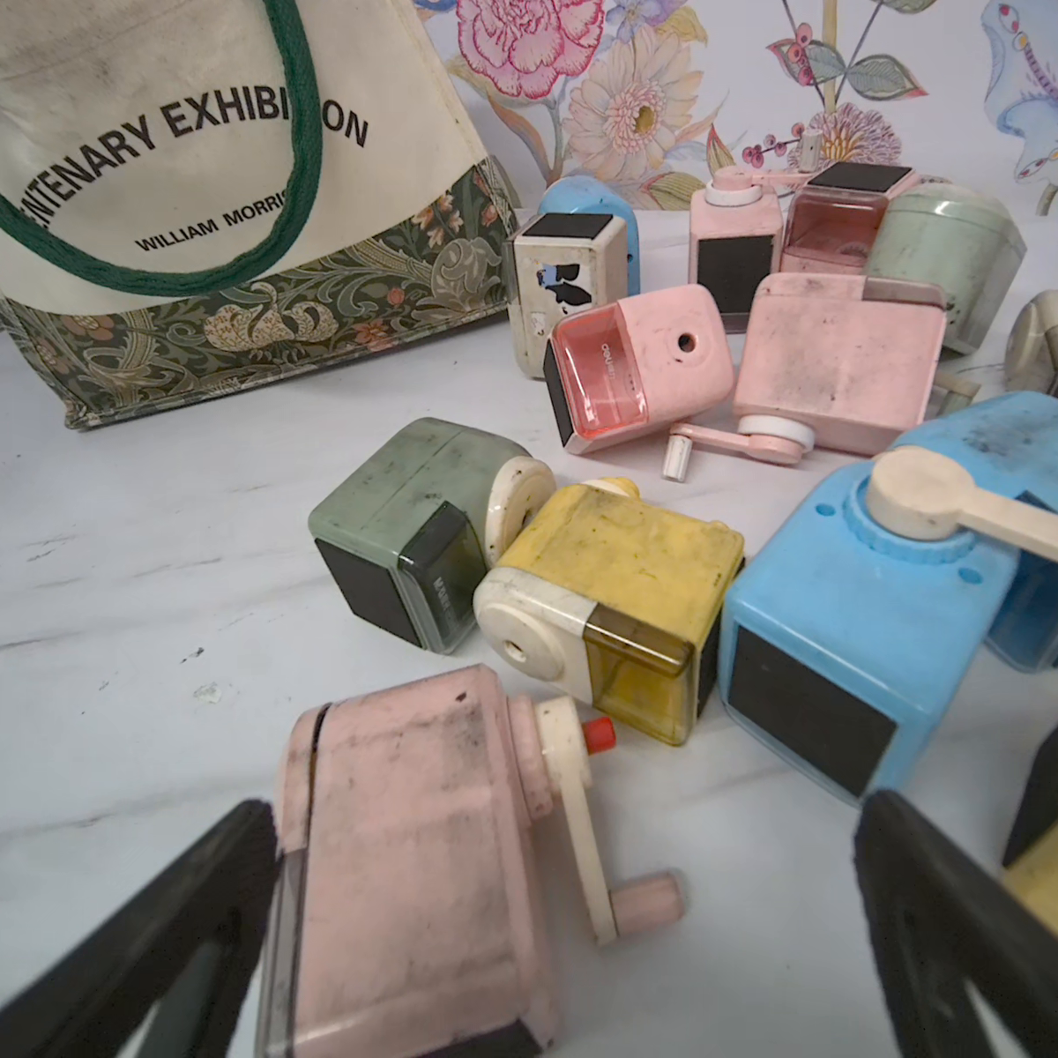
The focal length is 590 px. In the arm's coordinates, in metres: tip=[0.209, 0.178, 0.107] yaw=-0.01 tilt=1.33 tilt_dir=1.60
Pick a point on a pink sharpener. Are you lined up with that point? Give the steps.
Pink sharpener: pixel (428, 853)
Where the gripper would land if lowered vertically: (611, 1002)
Offset right in the image ≈ -0.036 m
Offset up in the image ≈ 0.015 m
Image right, in the arm's axes = (cos(yaw), sin(yaw)) = (cos(-0.01), sin(-0.01)) = (1.000, -0.010)
Image up, in the arm's axes = (-sin(yaw), cos(yaw)) = (0.010, 1.000)
Move = offset right × image right + offset up × image up = -0.036 × (1.000, -0.010) + 0.015 × (0.010, 1.000) = (-0.036, 0.015) m
Goal = tip + move = (0.209, 0.178) + (-0.036, 0.015) = (0.173, 0.193) m
Length of the move = √((-0.036)² + 0.015²) = 0.039 m
Lined up (within 0.02 m)? 0.039 ≥ 0.02, so no
